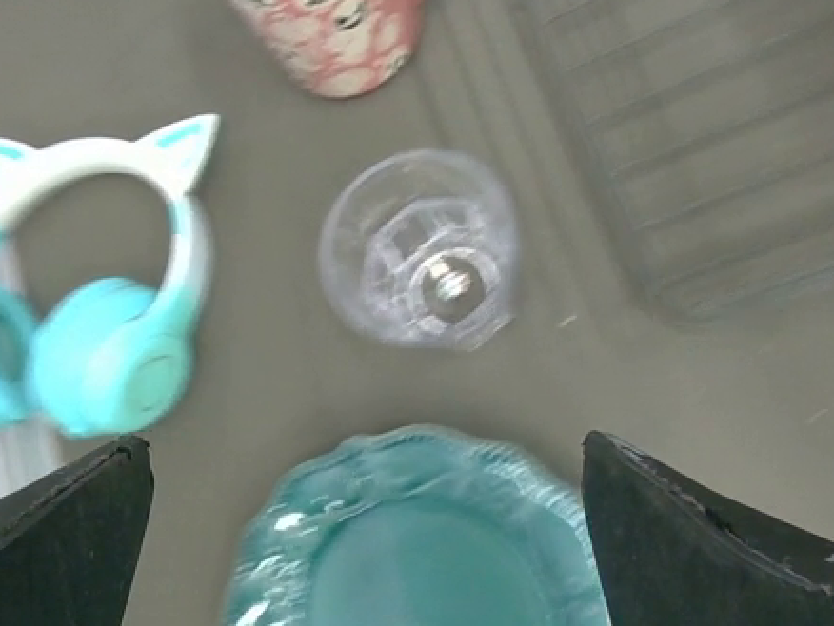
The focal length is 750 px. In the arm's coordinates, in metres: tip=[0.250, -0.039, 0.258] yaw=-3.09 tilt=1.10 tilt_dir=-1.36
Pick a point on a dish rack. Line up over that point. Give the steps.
Dish rack: at (749, 59)
Going straight down, the gripper lands at: (512, 487)
Offset right in the image ≈ 0.125 m
Offset up in the image ≈ 0.209 m
Image right, in the arm's axes = (cos(yaw), sin(yaw)) = (cos(-3.09), sin(-3.09)) = (-0.999, -0.052)
Image up, in the arm's axes = (-sin(yaw), cos(yaw)) = (0.052, -0.999)
Move = offset right · image right + offset up · image up = 0.125 · (-0.999, -0.052) + 0.209 · (0.052, -0.999) = (-0.114, -0.215) m
Goal = tip + move = (0.250, -0.039) + (-0.114, -0.215) = (0.136, -0.254) m
Distance to move = √((-0.114)² + (-0.215)²) = 0.243 m
Lined up already (within 0.02 m)? 0.243 ≥ 0.02, so no
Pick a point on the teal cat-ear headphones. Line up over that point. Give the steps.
Teal cat-ear headphones: at (105, 364)
Going straight down, the gripper lands at: (512, 487)
Offset right in the image ≈ -0.196 m
Offset up in the image ≈ 0.063 m
Image right, in the arm's axes = (cos(yaw), sin(yaw)) = (cos(-3.09), sin(-3.09)) = (-0.999, -0.052)
Image up, in the arm's axes = (-sin(yaw), cos(yaw)) = (0.052, -0.999)
Move = offset right · image right + offset up · image up = -0.196 · (-0.999, -0.052) + 0.063 · (0.052, -0.999) = (0.199, -0.053) m
Goal = tip + move = (0.250, -0.039) + (0.199, -0.053) = (0.449, -0.092) m
Distance to move = √(0.199² + (-0.053)²) = 0.206 m
Lined up already (within 0.02 m)? 0.206 ≥ 0.02, so no
